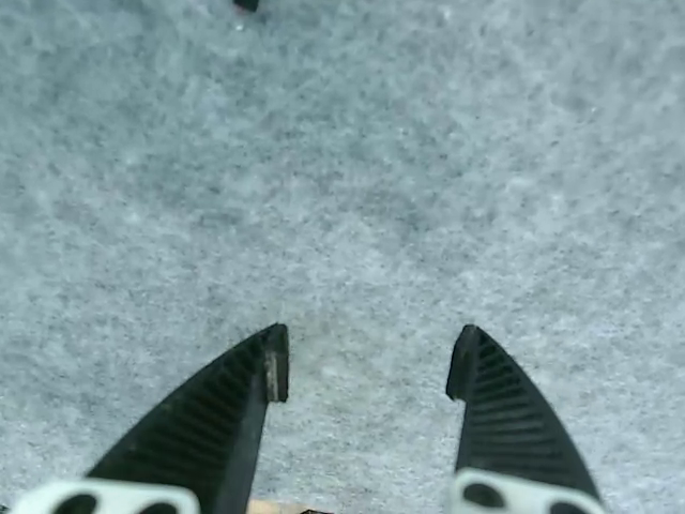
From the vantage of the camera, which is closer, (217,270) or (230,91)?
(230,91)

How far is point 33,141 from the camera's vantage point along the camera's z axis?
133 millimetres

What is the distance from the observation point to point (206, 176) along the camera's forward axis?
136 millimetres

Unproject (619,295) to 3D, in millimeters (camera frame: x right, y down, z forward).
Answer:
(87, 13, 150)

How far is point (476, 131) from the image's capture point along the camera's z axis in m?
0.126

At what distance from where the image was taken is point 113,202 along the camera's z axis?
14.2 centimetres

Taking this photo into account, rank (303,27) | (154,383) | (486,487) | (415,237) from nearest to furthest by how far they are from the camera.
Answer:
(486,487) < (303,27) < (415,237) < (154,383)

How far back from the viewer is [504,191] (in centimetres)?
13.4

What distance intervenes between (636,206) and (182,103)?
0.411 feet

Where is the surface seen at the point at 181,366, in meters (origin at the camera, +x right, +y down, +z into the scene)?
(-0.055, 0.041, 0.175)

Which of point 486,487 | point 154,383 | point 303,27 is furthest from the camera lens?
point 154,383

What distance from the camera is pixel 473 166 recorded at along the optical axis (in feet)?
0.428

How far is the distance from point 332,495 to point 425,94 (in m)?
0.171

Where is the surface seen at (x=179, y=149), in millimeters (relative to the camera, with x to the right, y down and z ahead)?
(-42, -28, 132)

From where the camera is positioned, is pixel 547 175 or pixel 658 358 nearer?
pixel 547 175

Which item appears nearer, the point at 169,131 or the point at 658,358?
the point at 169,131

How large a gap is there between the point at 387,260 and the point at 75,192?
9.3 centimetres

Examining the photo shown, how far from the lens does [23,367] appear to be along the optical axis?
17.9 cm

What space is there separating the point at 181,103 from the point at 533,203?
0.099 m

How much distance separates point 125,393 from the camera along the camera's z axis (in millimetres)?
184

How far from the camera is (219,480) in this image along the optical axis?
80mm

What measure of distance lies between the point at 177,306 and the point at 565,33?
13.5 centimetres

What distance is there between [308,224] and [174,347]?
2.75 inches
